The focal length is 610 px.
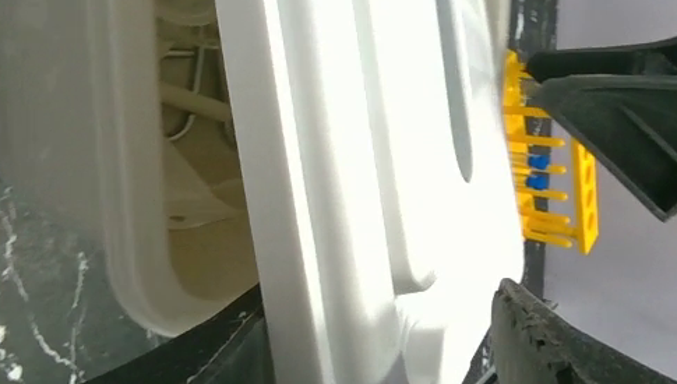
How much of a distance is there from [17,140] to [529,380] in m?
0.223

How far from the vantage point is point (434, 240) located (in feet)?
0.502

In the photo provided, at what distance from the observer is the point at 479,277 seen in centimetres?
18.2

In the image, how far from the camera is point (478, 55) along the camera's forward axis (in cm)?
21.8

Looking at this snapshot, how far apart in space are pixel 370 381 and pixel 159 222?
78mm

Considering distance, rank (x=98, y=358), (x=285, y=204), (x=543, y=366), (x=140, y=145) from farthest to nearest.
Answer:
(x=98, y=358) > (x=140, y=145) > (x=285, y=204) > (x=543, y=366)

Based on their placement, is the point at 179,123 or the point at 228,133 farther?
the point at 228,133

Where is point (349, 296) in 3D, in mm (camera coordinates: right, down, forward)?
(2, 20, 114)

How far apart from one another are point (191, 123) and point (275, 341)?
24.0 centimetres

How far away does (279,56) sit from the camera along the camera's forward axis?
11.1cm

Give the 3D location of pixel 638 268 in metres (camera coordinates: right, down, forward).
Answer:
(0.405, 0.104, 0.774)

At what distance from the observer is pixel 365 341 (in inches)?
4.53

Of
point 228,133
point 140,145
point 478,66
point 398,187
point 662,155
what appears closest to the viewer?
point 398,187

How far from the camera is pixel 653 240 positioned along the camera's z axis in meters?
0.748

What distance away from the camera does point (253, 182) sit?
4.43 inches

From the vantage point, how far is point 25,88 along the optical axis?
0.771 feet

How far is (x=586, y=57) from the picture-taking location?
1.022ft

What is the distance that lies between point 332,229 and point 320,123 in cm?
2.0

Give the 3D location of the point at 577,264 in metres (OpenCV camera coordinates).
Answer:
(0.342, 0.104, 0.831)

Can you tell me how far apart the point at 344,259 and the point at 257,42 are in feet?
0.138

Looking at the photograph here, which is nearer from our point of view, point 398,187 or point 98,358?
point 398,187

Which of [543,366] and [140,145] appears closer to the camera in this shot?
[543,366]

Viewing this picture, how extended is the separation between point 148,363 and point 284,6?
65mm
